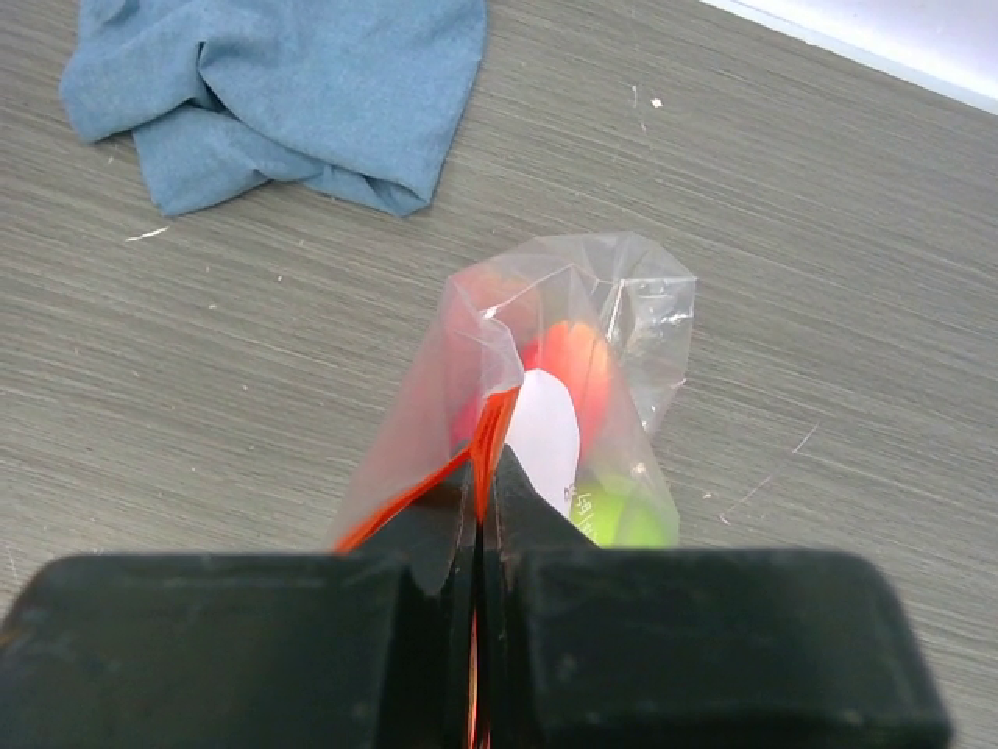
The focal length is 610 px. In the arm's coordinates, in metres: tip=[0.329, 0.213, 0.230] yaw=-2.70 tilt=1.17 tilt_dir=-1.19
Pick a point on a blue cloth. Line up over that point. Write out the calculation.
Blue cloth: at (337, 97)
Where the gripper would land: (436, 518)
Error right in the picture ≈ -0.070 m
Error up in the picture ≈ 0.254 m
Picture right, in the arm's axes = (cos(yaw), sin(yaw)) = (cos(-2.70), sin(-2.70)) = (-0.904, -0.427)
Picture up, in the arm's axes = (-sin(yaw), cos(yaw)) = (0.427, -0.904)
Move = error right × picture right + error up × picture up = -0.070 × (-0.904, -0.427) + 0.254 × (0.427, -0.904) = (0.172, -0.200) m
New position = tip + move = (0.329, 0.213) + (0.172, -0.200) = (0.501, 0.013) m
Length of the move = √(0.172² + (-0.200)²) = 0.264 m
Lined up already (within 0.02 m)? 0.264 ≥ 0.02, so no
